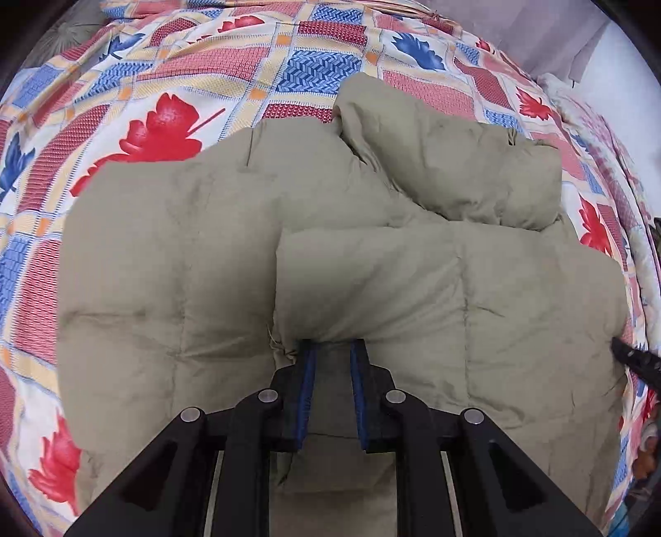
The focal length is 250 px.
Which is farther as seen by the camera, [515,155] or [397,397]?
[515,155]

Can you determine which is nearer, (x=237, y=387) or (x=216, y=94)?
(x=237, y=387)

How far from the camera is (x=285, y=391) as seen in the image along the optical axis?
0.267ft

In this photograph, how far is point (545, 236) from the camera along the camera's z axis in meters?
0.157

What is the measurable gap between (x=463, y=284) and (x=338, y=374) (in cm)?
7.7

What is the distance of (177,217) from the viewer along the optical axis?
4.15 inches

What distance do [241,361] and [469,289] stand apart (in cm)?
11.8

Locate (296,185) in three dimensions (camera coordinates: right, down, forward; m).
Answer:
(-0.020, -0.054, 0.135)

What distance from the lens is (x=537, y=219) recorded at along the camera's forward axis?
16.6 cm

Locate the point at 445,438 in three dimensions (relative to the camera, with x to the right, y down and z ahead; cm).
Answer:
(3.5, 4.8, 6.2)

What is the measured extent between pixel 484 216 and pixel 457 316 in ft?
0.315

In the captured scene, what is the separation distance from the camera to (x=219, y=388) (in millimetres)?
98

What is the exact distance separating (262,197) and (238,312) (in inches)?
2.35

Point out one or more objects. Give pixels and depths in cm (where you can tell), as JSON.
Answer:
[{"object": "khaki quilted jacket", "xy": [165, 289], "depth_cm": 10.2}, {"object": "patterned bed cover", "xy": [165, 83]}]

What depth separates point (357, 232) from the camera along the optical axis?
0.115 metres

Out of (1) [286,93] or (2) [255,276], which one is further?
(1) [286,93]

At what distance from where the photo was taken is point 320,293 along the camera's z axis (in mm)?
107

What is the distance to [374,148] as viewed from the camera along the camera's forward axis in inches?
6.06
